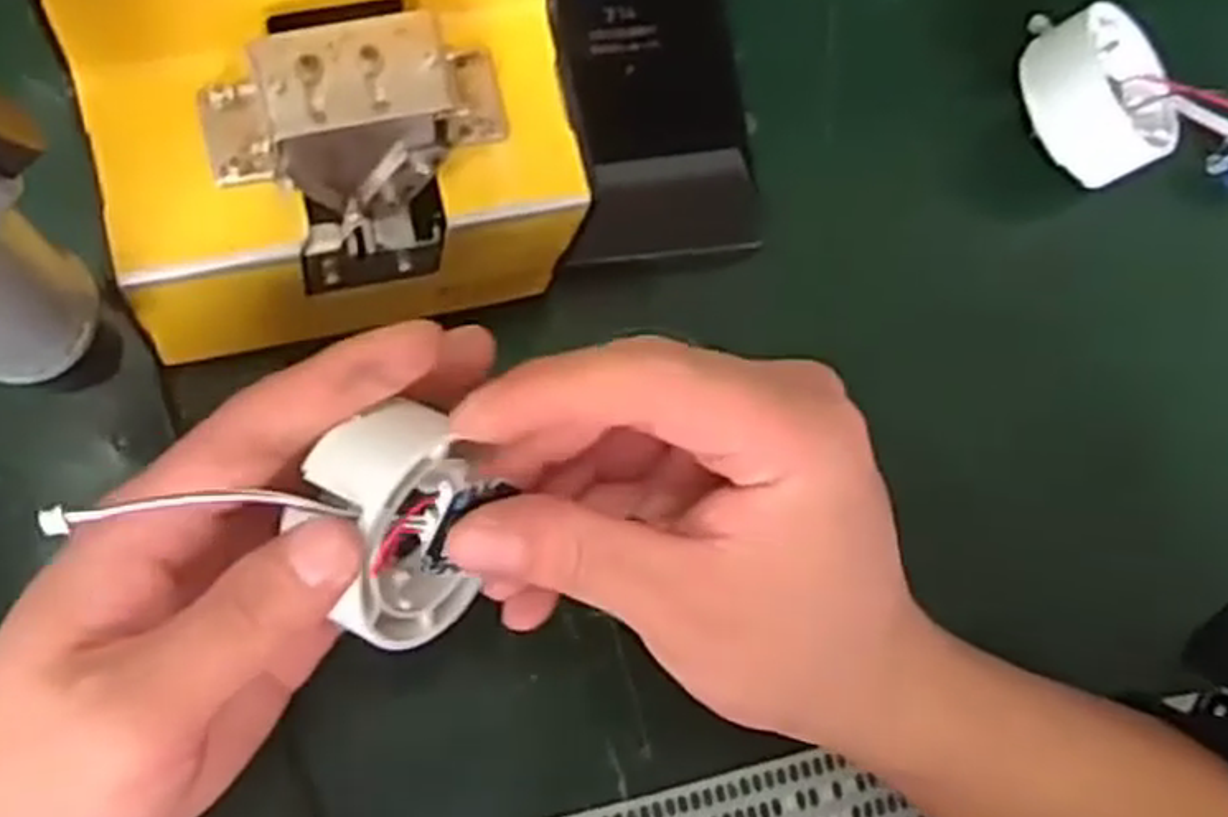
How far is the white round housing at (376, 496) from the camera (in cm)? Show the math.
Endpoints: (393, 400), (393, 651)
Real size ≈ 5.8 cm
Size in the image = 651 - 400 = 251 px
Focal length ≈ 1130 px
Depth = focal length * real size / size in the image = 1130 * 5.8 / 251 = 26.1 cm
